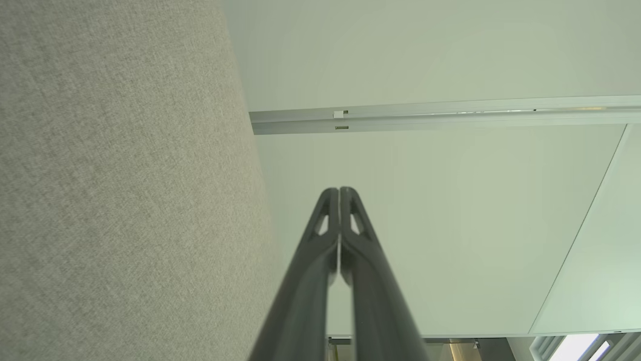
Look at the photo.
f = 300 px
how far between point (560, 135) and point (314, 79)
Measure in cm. distance from point (560, 135) to point (314, 79) is roughly 61.6 cm
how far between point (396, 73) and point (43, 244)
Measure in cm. distance from point (396, 73) to point (43, 244) is roughly 66.9 cm
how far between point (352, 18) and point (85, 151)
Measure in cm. distance from point (352, 18) to point (85, 151) is roughly 59.6 cm
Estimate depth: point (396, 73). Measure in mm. Point (396, 73) lies at roughly 664 mm from the camera.
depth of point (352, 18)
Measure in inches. The distance from the camera to point (352, 18) is 24.3 in.
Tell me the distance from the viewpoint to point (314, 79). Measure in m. The camera sees point (314, 79) at a depth of 0.699 m.
